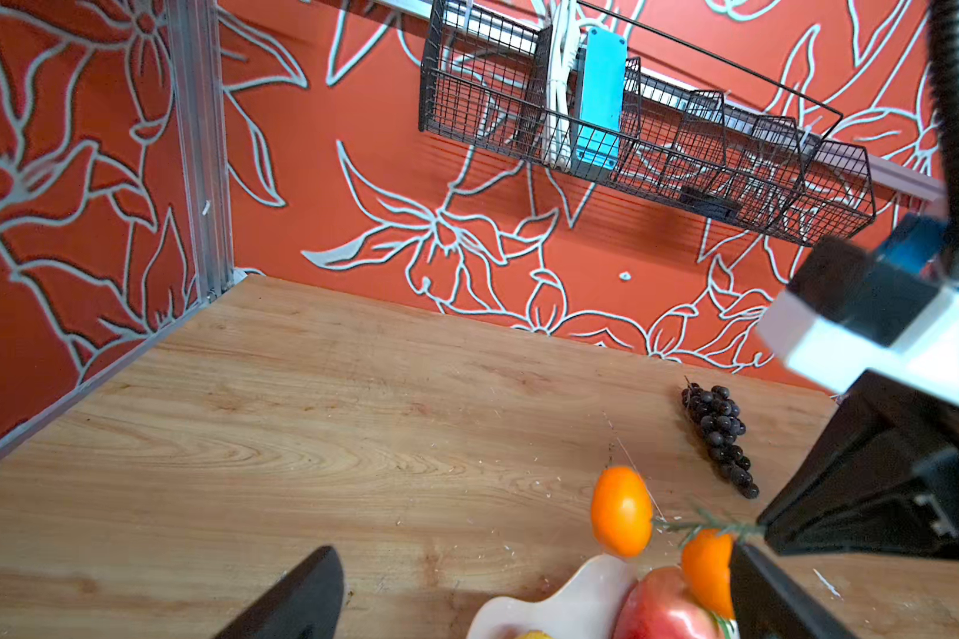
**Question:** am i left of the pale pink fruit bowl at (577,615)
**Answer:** Yes.

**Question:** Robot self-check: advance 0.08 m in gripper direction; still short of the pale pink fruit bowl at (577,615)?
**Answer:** Yes.

